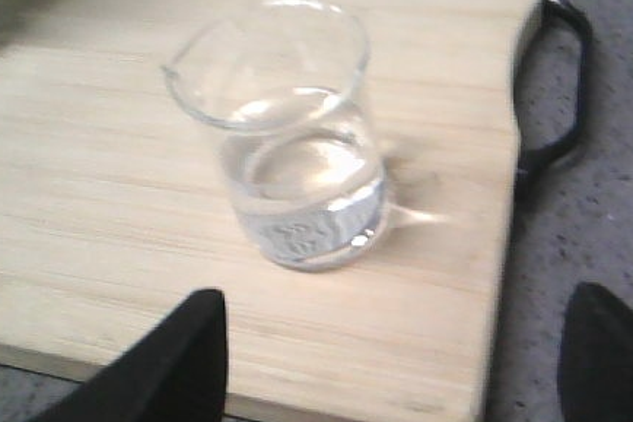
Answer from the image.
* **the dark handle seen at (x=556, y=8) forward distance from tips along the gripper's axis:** 193 millimetres.
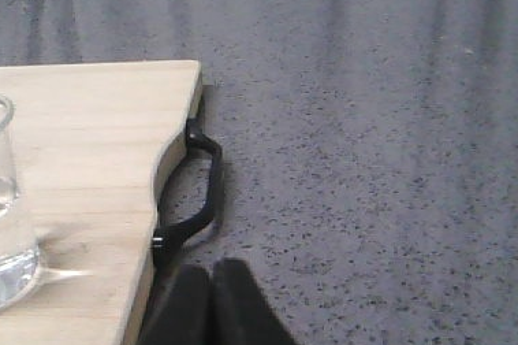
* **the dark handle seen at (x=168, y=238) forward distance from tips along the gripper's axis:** 130 millimetres.
